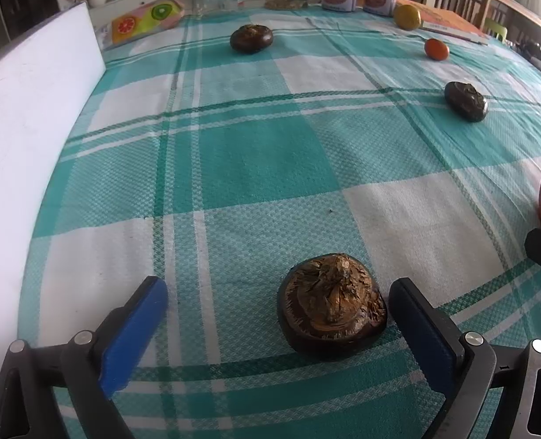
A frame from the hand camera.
Determine whether the dark brown fruit located at [331, 309] is located at a distance greater than 57 millimetres from the camera. (yes/no) -> Yes.
At which pixel can you see a fruit-printed packet, and how far away, in mm? -> [146, 18], 302 millimetres
Distance of pixel [464, 95] from the lens? -> The distance between the camera and pixel [464, 95] comes out to 177 millimetres.
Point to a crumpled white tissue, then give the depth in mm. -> This image doesn't seem to have a crumpled white tissue in it.
Where in the image can you see the teal checked tablecloth? -> [263, 159]
Let me know the depth of pixel [165, 177]. -> The depth of pixel [165, 177] is 152 millimetres.
